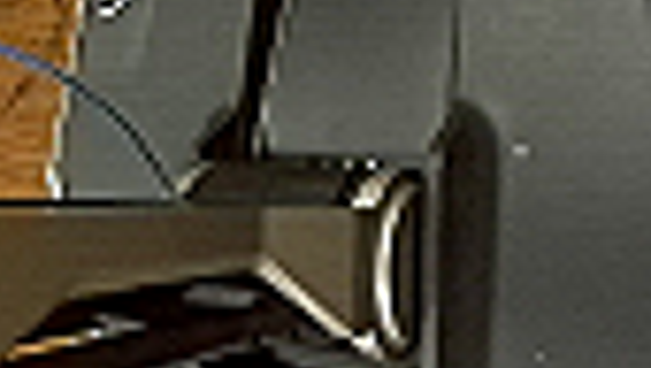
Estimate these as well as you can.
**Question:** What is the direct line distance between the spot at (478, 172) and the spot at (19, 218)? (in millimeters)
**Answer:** 321

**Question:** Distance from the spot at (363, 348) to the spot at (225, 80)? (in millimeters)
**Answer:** 277

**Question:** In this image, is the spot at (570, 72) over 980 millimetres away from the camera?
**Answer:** no

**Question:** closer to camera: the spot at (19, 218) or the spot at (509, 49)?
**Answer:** spot at (19, 218)

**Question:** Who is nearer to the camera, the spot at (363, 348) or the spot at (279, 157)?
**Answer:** spot at (363, 348)

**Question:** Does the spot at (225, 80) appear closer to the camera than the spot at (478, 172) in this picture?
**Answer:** no

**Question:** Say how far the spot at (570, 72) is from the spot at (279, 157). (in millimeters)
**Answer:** 255

